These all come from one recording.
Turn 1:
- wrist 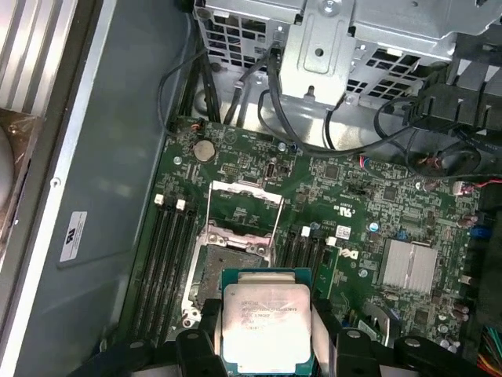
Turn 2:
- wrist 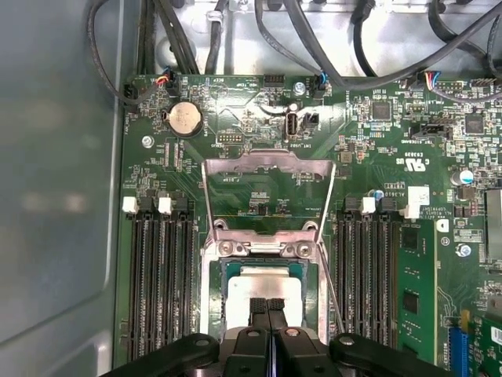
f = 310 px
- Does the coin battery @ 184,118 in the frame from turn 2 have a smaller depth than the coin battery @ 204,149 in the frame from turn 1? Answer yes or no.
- yes
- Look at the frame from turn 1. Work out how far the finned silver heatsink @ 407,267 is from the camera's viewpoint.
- 279 mm
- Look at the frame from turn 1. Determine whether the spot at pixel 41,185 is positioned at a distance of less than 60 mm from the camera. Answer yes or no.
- no
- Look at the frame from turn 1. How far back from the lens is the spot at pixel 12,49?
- 338 mm
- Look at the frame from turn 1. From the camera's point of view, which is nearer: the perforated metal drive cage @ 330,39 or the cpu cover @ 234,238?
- the perforated metal drive cage
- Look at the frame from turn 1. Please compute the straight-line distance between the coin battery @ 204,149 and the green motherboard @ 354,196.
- 148 mm
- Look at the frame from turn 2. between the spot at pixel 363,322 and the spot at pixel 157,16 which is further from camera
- the spot at pixel 157,16
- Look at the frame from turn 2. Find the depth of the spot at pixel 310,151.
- 193 mm
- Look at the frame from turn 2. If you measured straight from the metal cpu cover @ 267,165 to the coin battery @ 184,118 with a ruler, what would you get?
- 58 mm
